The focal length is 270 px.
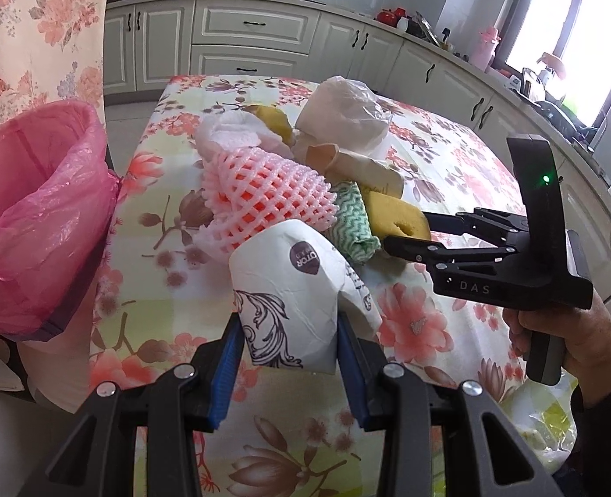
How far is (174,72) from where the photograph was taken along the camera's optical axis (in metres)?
1.313

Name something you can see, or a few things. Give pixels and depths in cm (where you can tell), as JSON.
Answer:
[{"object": "printed paper wrapper", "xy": [295, 290], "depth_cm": 10.6}, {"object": "pink-lined bin", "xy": [28, 210]}]

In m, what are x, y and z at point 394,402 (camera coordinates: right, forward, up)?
(0.026, 0.065, -0.043)

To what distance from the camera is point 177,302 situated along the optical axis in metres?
0.175

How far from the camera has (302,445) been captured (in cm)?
14.0

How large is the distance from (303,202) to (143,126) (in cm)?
161.2

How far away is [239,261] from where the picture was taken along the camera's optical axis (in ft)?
0.372

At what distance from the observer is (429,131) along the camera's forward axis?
0.498 meters

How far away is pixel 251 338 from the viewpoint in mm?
103

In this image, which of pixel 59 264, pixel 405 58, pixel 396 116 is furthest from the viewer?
pixel 405 58

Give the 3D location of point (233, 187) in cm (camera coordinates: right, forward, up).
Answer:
(-4.0, 14.5, 3.4)

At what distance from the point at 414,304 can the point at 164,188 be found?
0.257m

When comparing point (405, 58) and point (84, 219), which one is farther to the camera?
point (405, 58)

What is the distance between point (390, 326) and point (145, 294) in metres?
0.192

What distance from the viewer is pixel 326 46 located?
135.6 centimetres

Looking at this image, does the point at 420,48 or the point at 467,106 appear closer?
the point at 467,106

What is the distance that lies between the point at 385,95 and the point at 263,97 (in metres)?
1.638

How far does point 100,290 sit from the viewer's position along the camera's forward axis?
0.160 metres
